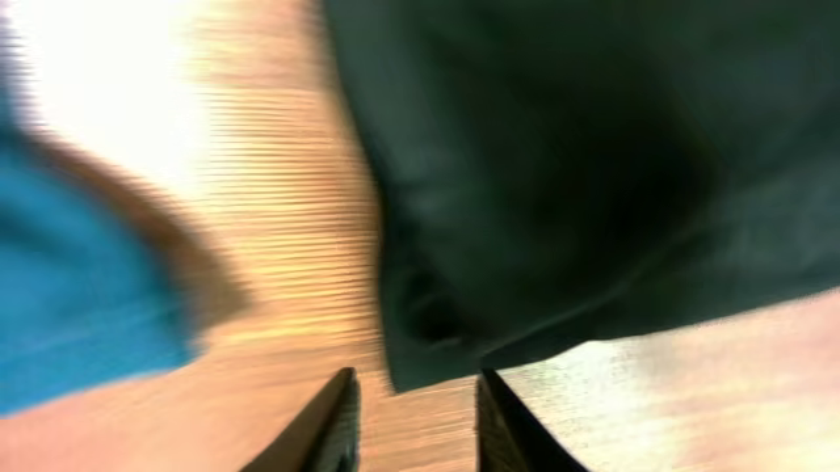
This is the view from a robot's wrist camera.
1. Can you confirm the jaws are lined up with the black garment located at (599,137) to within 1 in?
no
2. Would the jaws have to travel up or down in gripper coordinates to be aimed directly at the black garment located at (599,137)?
up
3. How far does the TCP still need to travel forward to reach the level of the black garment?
about 4.0 in
